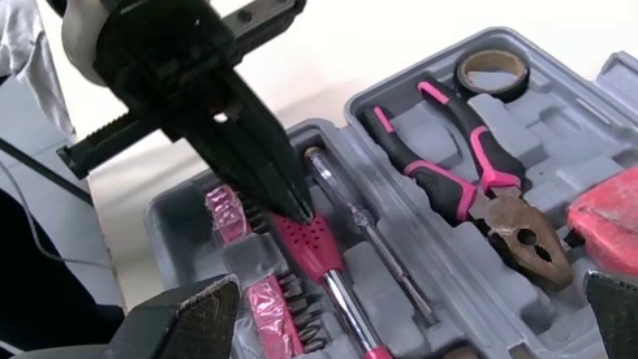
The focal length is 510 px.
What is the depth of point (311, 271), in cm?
24.5
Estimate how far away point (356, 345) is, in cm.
22.2
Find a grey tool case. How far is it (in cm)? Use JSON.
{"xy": [573, 130], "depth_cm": 27.1}
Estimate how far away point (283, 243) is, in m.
0.269
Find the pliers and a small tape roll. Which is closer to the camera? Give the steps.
Pliers: pixel (521, 234), depth ≈ 23.6 cm
Small tape roll: pixel (495, 63), depth ≈ 31.3 cm
Compare the depths: 23.6 < 31.3
Closer: pliers
